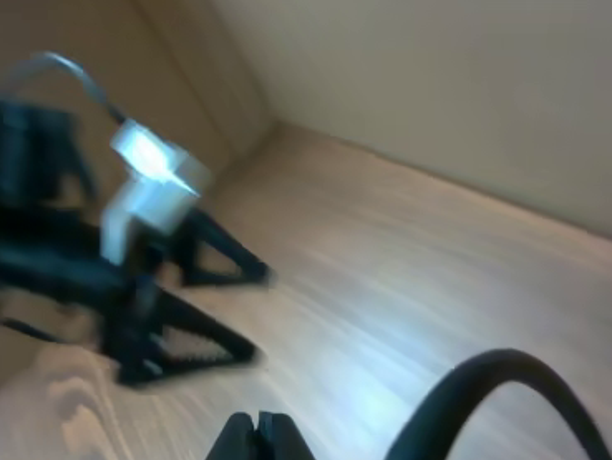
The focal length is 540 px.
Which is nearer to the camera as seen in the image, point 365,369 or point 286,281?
point 365,369

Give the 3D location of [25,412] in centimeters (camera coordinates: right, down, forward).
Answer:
(-47.1, 30.7, 85.8)

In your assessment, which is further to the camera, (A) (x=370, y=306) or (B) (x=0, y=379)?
(B) (x=0, y=379)

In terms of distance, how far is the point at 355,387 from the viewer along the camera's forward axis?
2.064 feet

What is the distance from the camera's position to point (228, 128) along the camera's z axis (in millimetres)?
1032

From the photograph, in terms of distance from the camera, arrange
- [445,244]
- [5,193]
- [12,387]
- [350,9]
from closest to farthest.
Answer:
[5,193] → [350,9] → [445,244] → [12,387]

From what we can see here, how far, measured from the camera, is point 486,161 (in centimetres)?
68.9

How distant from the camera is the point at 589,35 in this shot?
456mm

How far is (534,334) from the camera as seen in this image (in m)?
0.581

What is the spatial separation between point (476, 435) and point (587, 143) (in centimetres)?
30.5

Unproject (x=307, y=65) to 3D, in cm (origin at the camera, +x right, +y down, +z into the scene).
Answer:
(0.1, -25.5, 84.4)

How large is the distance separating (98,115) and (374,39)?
47.7 cm

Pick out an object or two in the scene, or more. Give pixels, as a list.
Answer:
- thick black wire [506,371]

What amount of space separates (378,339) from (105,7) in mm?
653

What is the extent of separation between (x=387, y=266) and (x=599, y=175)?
26.8 centimetres

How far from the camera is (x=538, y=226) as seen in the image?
0.665 metres

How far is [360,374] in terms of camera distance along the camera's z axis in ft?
2.086

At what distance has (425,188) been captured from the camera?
31.07 inches
